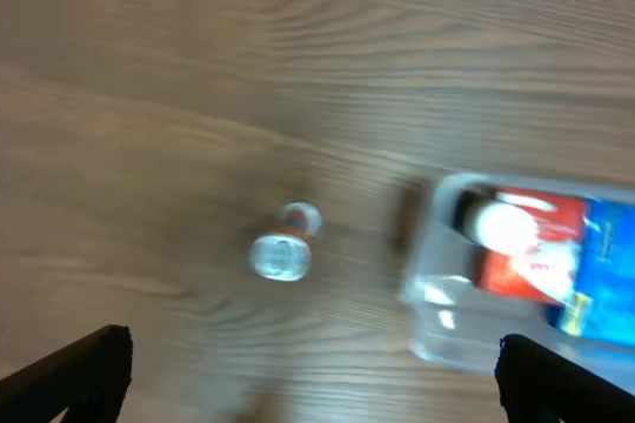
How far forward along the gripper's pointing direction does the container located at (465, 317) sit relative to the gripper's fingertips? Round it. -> About 0.20 meters.
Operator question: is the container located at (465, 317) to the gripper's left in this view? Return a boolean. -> False
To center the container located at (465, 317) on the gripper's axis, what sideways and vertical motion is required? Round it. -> Right: 0.14 meters, then down: 0.17 meters.
